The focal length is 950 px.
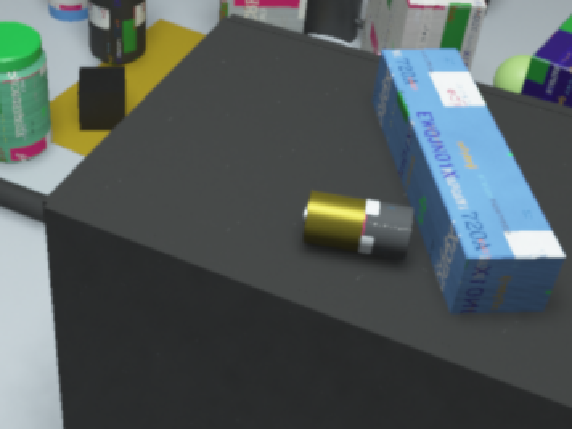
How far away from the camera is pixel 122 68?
3.133ft

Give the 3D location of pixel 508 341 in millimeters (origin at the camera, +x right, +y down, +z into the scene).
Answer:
(99, 57, 445)

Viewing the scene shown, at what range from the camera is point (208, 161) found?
1.716 feet

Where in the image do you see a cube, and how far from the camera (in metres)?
(100, 97), 0.923 metres

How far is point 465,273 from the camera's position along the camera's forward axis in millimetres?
436

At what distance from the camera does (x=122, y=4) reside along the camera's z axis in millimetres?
990

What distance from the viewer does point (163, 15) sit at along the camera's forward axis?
1135 mm

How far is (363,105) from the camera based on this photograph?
1.896 feet

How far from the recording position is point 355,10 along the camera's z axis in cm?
109.4

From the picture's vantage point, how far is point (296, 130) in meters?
0.552

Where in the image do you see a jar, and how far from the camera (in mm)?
(8, 90), 838 mm
